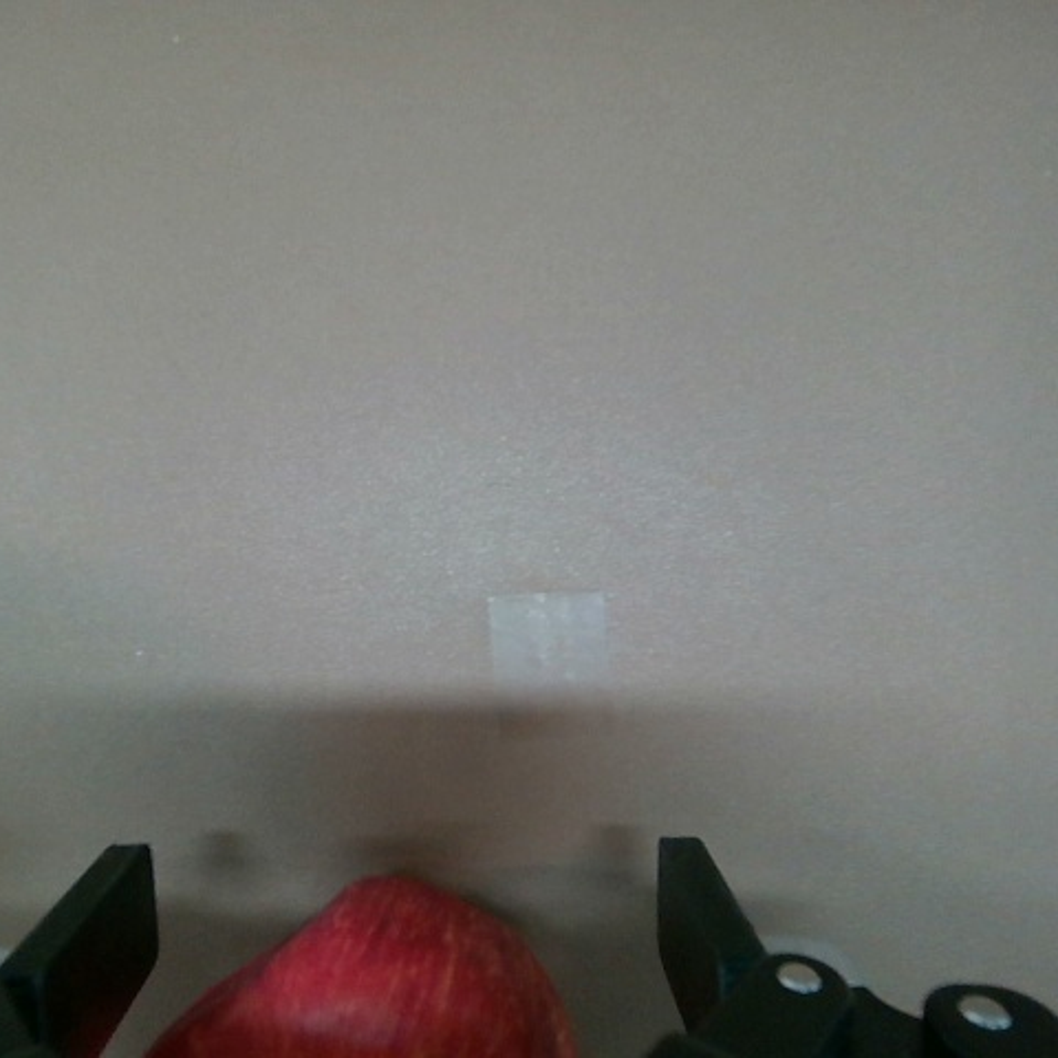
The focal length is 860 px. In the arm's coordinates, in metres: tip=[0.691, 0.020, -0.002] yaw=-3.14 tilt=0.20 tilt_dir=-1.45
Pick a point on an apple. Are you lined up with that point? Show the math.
Apple: at (382, 981)
Where the gripper would land: (411, 861)
Error right in the picture: about -0.002 m
Error up in the picture: about -0.010 m
Picture right, in the arm's axes = (cos(yaw), sin(yaw)) = (cos(-3.14), sin(-3.14)) = (-1.000, -0.002)
Picture up, in the arm's axes = (-sin(yaw), cos(yaw)) = (0.002, -1.000)
Move = error right * picture right + error up * picture up = -0.002 * (-1.000, -0.002) + (-0.010) * (0.002, -1.000) = (0.002, 0.010) m
New position = tip + move = (0.691, 0.020) + (0.002, 0.010) = (0.693, 0.030) m
Distance to move = sqrt(0.002^2 + 0.010^2) = 0.010 m
Lined up (within 0.02 m)? 0.010 < 0.02, so yes
